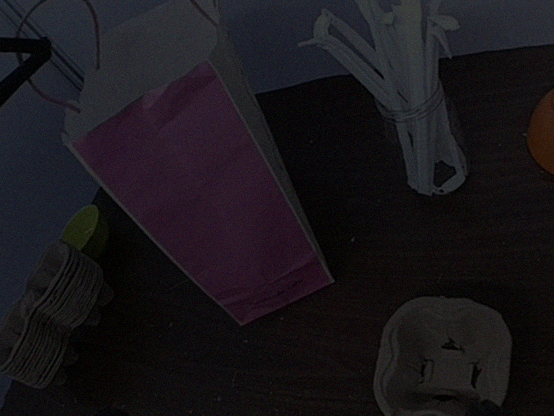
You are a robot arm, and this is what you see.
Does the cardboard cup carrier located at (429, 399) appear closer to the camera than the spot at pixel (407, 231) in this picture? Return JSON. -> {"answer": true}
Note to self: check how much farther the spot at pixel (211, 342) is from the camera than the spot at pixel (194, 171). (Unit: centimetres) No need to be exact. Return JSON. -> {"answer_cm": 16}
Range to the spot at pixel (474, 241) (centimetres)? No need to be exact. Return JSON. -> {"answer_cm": 38}
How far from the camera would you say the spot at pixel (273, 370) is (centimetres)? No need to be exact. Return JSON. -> {"answer_cm": 41}
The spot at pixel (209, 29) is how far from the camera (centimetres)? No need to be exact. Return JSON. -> {"answer_cm": 30}
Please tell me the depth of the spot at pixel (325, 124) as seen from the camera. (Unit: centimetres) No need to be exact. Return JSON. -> {"answer_cm": 58}
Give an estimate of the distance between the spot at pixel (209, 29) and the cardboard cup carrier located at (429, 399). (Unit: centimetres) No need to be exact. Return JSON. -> {"answer_cm": 34}
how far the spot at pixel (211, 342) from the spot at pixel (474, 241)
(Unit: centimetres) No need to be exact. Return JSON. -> {"answer_cm": 31}
